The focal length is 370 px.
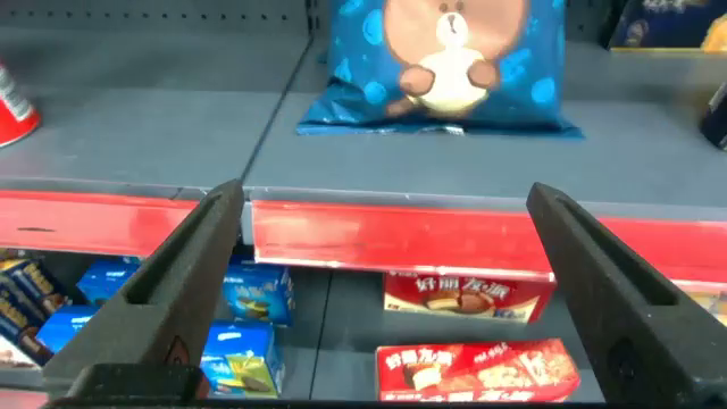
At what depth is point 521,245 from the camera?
224 mm

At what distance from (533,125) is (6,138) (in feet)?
1.281

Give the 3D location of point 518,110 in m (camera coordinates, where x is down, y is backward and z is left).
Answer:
(-0.065, -0.260, -0.111)

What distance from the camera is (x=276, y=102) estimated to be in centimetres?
31.7

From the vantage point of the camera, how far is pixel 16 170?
247mm

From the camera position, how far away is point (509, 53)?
0.767ft

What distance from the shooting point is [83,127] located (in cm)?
28.7

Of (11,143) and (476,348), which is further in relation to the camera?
(476,348)

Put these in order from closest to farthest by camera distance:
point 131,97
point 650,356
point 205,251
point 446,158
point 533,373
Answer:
1. point 650,356
2. point 205,251
3. point 446,158
4. point 131,97
5. point 533,373

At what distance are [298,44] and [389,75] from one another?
8.56 inches

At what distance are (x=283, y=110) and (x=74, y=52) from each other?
27.5 cm

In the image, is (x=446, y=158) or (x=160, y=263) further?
(x=446, y=158)

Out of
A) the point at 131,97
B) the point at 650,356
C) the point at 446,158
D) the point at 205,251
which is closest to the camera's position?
the point at 650,356

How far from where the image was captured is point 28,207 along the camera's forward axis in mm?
241

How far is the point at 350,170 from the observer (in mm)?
247

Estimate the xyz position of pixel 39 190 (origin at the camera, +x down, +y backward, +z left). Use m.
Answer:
(-0.008, -0.243, 0.216)

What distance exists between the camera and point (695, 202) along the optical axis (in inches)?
8.60

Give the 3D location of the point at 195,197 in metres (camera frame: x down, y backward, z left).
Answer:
(-0.004, -0.237, 0.107)

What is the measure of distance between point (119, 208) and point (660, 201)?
0.338 m

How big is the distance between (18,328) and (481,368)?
2.112 ft

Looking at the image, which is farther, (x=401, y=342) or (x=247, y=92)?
(x=401, y=342)

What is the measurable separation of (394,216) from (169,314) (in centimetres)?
16.2

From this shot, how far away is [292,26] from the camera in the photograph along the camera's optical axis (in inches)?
17.11
